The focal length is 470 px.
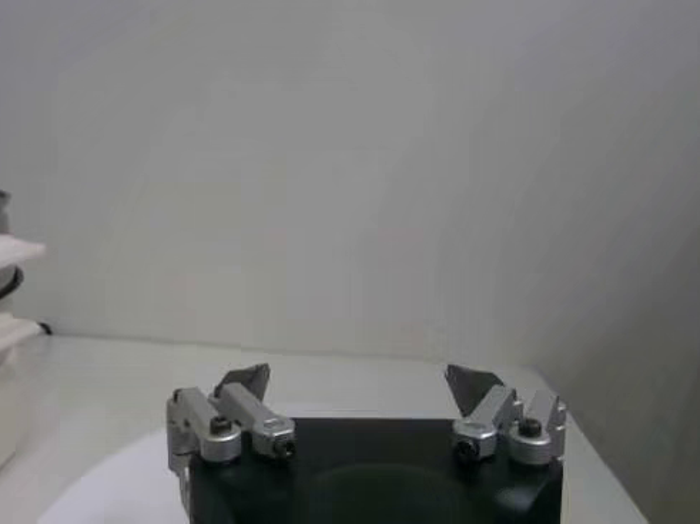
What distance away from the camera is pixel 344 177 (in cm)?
57.0

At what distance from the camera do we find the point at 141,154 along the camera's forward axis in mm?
579

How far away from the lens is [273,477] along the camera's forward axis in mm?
133

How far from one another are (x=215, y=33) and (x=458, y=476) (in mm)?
560

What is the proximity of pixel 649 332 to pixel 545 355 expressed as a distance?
133 mm

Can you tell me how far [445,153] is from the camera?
0.558 m

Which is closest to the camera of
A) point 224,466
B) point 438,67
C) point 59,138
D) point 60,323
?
point 224,466

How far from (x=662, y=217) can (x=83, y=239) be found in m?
0.729

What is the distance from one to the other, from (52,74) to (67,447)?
44.1cm

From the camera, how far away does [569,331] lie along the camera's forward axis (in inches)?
23.99

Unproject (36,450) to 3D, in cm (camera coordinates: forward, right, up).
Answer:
(40.6, -28.1, -16.9)

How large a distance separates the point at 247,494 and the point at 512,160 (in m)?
0.519

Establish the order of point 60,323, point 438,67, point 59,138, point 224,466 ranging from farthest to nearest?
point 60,323, point 59,138, point 438,67, point 224,466

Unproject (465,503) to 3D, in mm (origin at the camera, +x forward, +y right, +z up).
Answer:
(125, 31, -65)

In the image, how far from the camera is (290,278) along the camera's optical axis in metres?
0.604

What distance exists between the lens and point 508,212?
57.3 cm

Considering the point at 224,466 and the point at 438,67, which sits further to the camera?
the point at 438,67

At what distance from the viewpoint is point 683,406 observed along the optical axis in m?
0.634

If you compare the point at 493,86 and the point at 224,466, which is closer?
the point at 224,466

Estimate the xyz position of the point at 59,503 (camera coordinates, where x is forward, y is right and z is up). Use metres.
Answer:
(0.313, -0.201, -0.167)

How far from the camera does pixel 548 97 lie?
538 millimetres

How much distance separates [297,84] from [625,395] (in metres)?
0.585

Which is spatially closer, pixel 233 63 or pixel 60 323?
pixel 233 63
